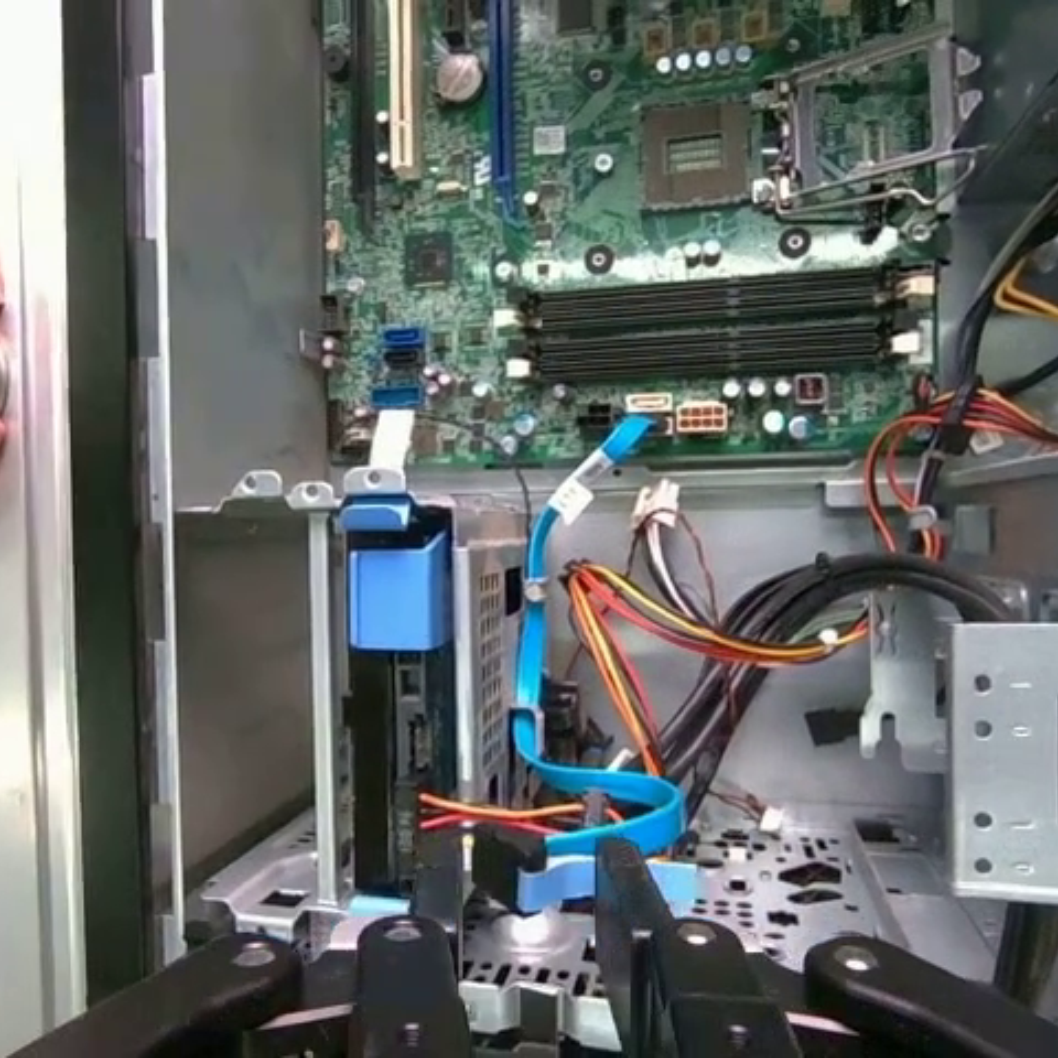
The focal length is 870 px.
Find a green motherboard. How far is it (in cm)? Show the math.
Location: (563, 254)
Opposite edges: (325, 232), (940, 232)
Size in pixels = 940 - 325 = 615 px
Real size ≈ 24.9 cm
Distance from the camera = focal length × real size / size in pixels = 870 × 24.9 / 615 = 35.2 cm
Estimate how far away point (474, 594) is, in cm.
24.7
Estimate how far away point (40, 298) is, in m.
0.449
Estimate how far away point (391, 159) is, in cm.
36.4
